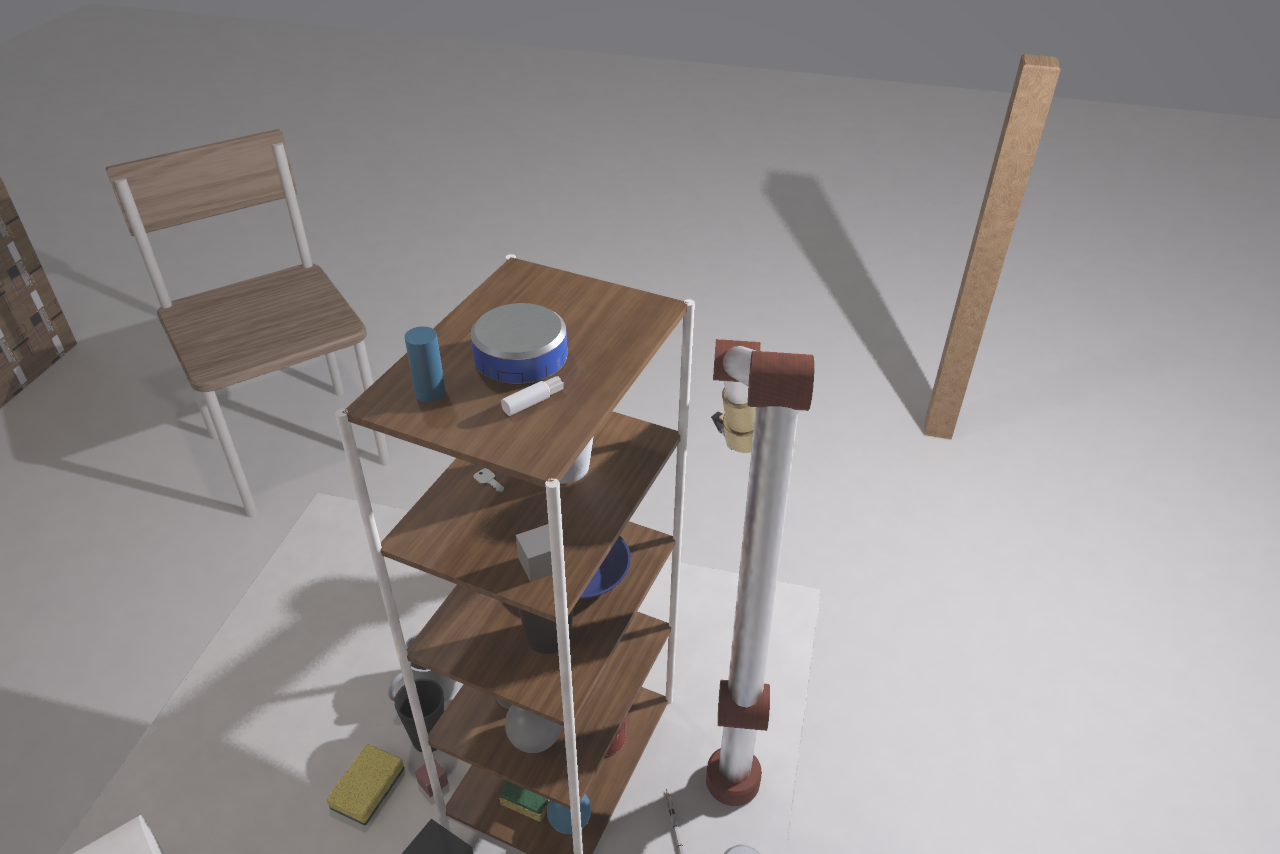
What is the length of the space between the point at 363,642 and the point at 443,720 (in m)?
0.356

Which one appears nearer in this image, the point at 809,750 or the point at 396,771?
the point at 396,771

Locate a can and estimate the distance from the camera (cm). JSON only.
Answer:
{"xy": [519, 343], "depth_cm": 83.3}

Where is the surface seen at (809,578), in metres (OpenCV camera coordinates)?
(0.432, 0.386, 2.438)

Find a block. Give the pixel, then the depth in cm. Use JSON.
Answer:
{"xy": [535, 552], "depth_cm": 88.0}

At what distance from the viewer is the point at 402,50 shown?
5286 mm

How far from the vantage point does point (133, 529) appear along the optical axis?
2.545 metres

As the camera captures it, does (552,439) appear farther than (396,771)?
No

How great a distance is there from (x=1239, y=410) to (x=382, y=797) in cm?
283.1

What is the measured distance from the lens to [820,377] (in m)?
3.075

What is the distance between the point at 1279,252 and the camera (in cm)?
370.2

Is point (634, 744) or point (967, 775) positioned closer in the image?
point (634, 744)

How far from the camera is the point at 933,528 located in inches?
101.35

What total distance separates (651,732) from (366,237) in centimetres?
286.2

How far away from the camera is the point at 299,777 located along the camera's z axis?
1301 millimetres

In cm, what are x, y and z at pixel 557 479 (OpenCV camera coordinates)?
(-6.5, 4.2, 75.9)

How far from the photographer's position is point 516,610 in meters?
1.083

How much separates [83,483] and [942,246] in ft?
9.991

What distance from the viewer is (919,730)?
2.110m
